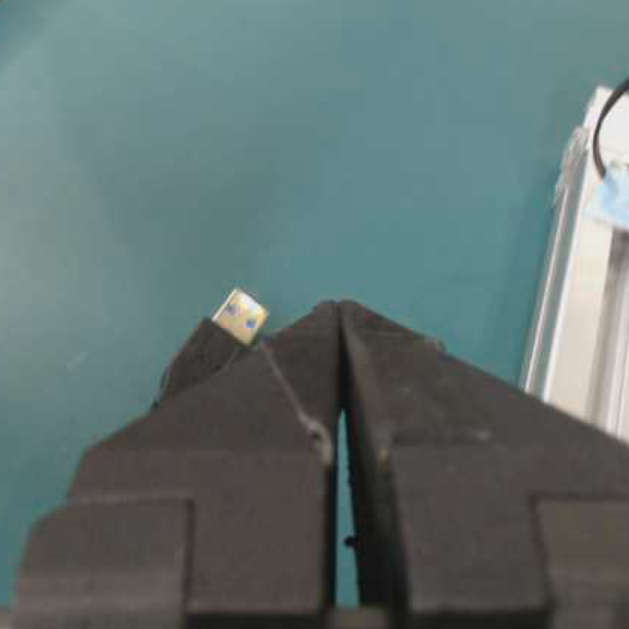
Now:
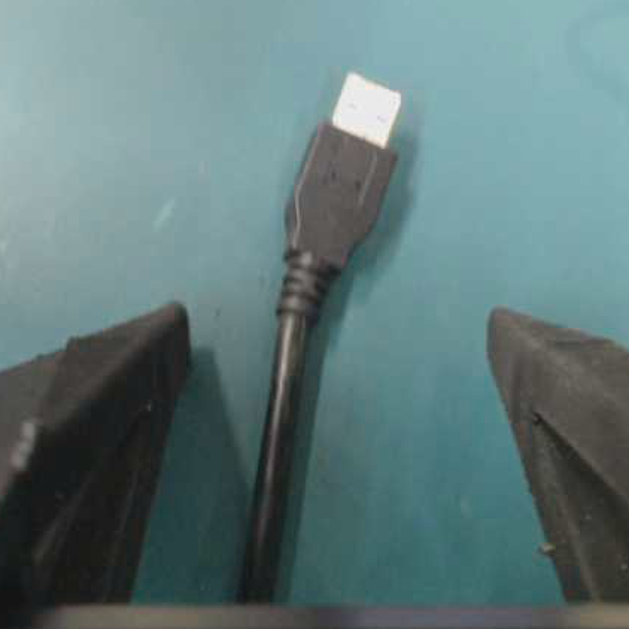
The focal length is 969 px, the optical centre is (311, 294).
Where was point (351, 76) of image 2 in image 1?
[235, 290]
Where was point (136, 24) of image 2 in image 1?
[100, 223]
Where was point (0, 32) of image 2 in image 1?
[3, 209]
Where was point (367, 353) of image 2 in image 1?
hidden
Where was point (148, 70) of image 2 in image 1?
[98, 258]
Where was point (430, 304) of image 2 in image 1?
hidden
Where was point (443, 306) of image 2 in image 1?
hidden
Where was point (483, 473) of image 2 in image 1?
hidden
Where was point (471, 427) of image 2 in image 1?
hidden
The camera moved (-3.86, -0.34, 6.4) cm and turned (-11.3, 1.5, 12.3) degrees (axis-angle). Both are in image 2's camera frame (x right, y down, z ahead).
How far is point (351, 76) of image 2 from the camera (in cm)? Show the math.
In image 1: (235, 290)
Lens distortion: small
Without the rotation = (235, 290) rotated by (11.3, -1.5, -12.3) degrees = (188, 117)
Disparity in x = 188 - 351 = -163 px
Pixels from centre = 188 - 311 = -123 px
Depth = (focal length · move right - pixels from centre · move ahead) / disparity = (969 · (-3.86) - (-123) · 6.4) / (-163) = (-3740.34 - (-787.2)) / (-163) = -2953.14 / (-163) = 18.1 cm
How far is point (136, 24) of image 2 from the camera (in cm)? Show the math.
In image 1: (100, 223)
Lens distortion: small
Without the rotation = (100, 223) rotated by (11.3, -1.5, -12.3) degrees = (35, 78)
Disparity in x = 35 - 136 = -101 px
Pixels from centre = 35 - 311 = -276 px
Depth = (focal length · move right - pixels from centre · move ahead) / disparity = (969 · (-3.86) - (-276) · 6.4) / (-101) = (-3740.34 - (-1766.4)) / (-101) = -1973.94 / (-101) = 19.5 cm
